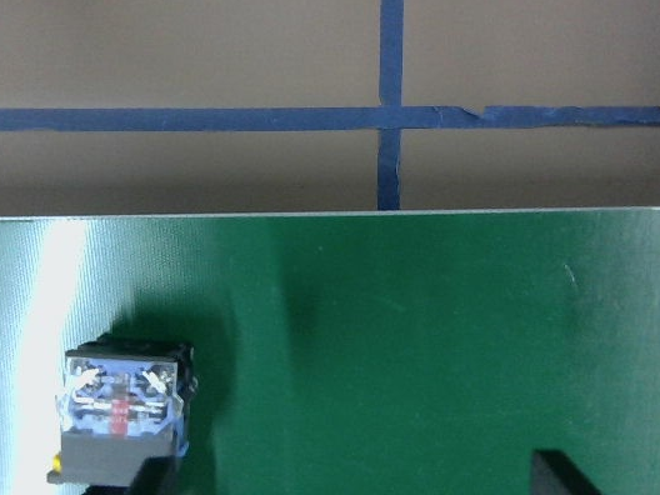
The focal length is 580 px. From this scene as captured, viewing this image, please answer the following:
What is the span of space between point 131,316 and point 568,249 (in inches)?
5.89

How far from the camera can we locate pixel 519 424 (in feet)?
0.67

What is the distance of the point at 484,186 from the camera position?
26.5cm

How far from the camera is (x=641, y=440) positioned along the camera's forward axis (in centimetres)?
20.4

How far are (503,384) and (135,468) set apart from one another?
0.12 meters

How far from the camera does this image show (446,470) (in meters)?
0.20

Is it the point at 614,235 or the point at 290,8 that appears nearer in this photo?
the point at 614,235

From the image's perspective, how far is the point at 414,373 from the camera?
0.660 ft

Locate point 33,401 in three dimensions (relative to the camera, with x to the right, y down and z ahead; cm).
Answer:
(-10.3, 5.4, 19.7)

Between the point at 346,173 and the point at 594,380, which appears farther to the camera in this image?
the point at 346,173

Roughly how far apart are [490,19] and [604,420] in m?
0.17

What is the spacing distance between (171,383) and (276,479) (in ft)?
0.17

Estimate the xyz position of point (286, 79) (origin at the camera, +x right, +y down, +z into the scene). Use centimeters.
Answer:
(-1.9, -7.5, 25.9)

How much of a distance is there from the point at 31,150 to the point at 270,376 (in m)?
0.15

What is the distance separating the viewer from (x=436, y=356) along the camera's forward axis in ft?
0.66

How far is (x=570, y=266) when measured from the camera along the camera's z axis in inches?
7.85

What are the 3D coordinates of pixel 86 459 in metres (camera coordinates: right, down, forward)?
(-0.078, 0.068, 0.182)

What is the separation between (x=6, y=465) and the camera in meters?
0.20

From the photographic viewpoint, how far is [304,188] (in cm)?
26.2

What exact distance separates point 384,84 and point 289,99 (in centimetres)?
4.3

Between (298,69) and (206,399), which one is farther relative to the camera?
(298,69)
